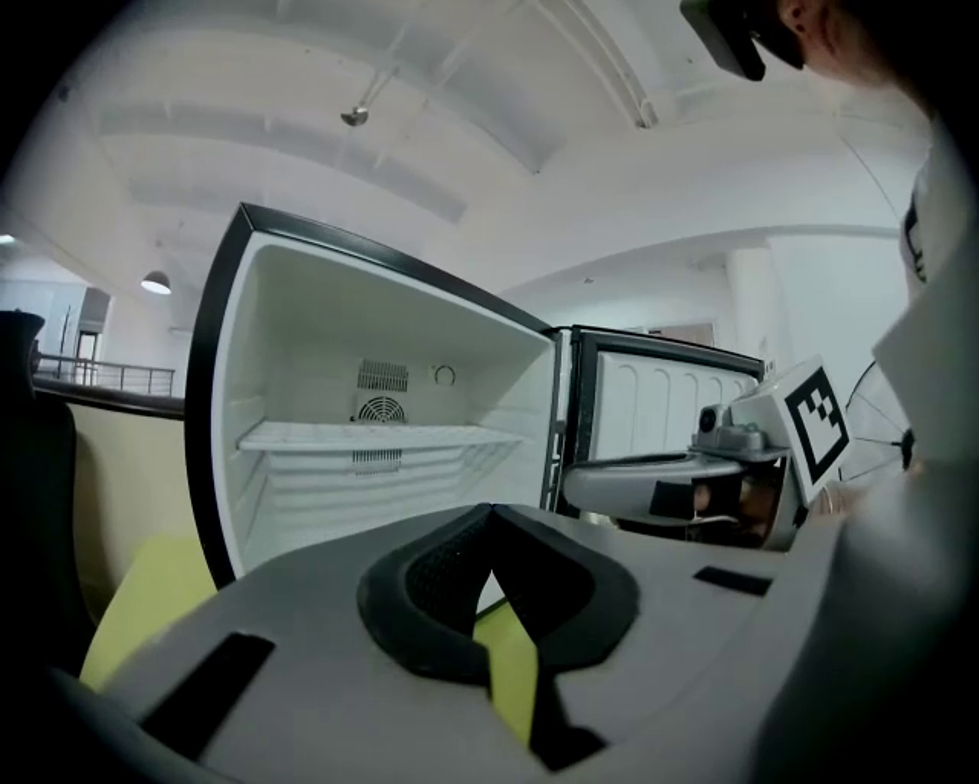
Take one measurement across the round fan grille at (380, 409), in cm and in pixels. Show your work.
Real size: about 7.4 cm
Endpoints: (360, 409), (403, 409)
Size in the image = 403 - 360 = 43 px
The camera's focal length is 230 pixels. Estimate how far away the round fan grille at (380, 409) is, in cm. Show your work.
Distance from the camera = focal length * real size / size in the image = 230 * 7.4 / 43 = 39.6 cm
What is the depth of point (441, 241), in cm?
297.6
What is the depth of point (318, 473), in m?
0.308
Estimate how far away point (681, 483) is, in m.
0.091
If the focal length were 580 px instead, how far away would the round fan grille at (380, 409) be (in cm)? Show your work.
Distance from the camera = focal length * real size / size in the image = 580 * 7.4 / 43 = 99.8 cm
